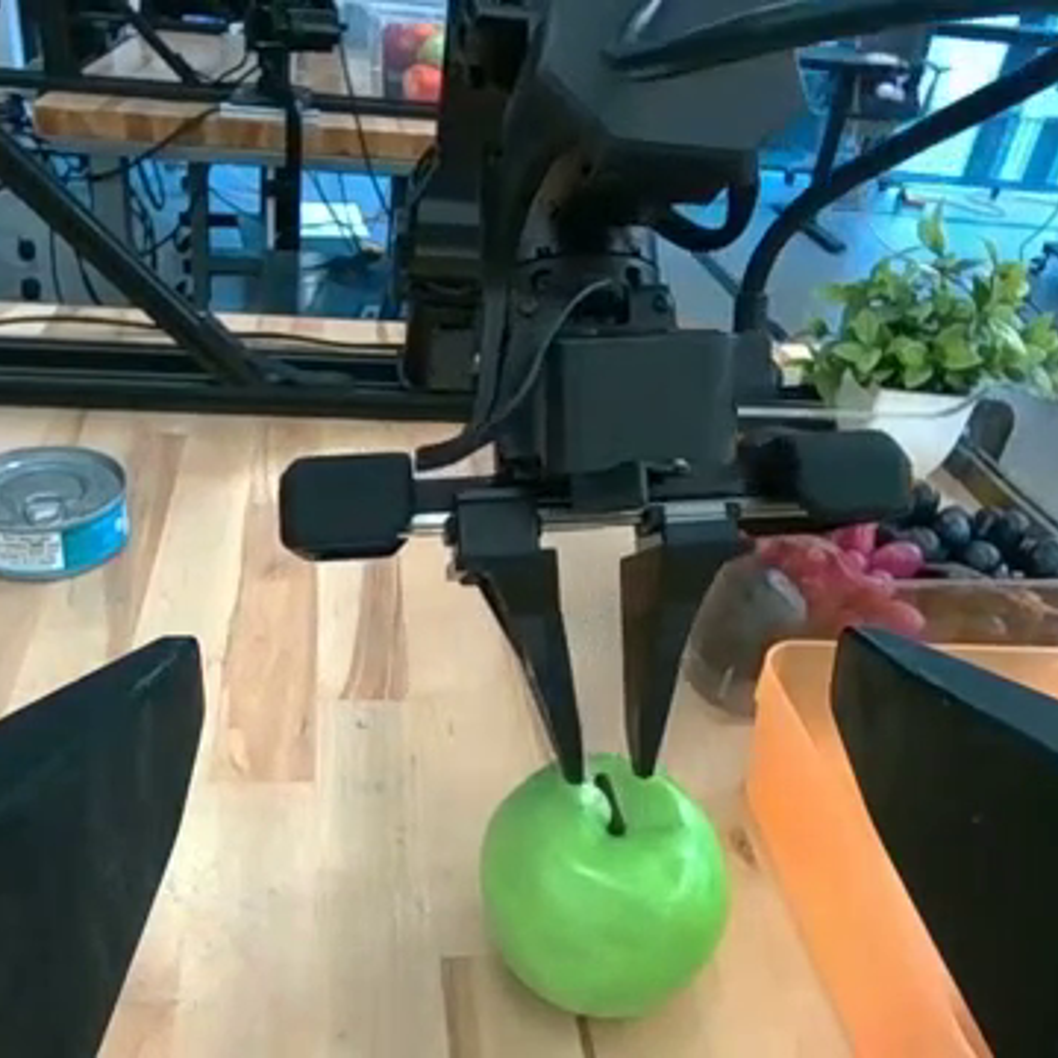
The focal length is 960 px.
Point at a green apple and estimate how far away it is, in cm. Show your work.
Location: (603, 850)
Edges: (483, 886), (727, 886)
Size in the image = 727 - 483 = 244 px
Physical size ≈ 7.8 cm
Depth = focal length * physical size / size in the image = 960 * 7.8 / 244 = 30.7 cm
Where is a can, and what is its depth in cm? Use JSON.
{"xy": [39, 498], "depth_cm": 49.2}
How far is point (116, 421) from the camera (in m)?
0.638
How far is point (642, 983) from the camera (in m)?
0.293
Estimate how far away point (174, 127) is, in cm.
152.7
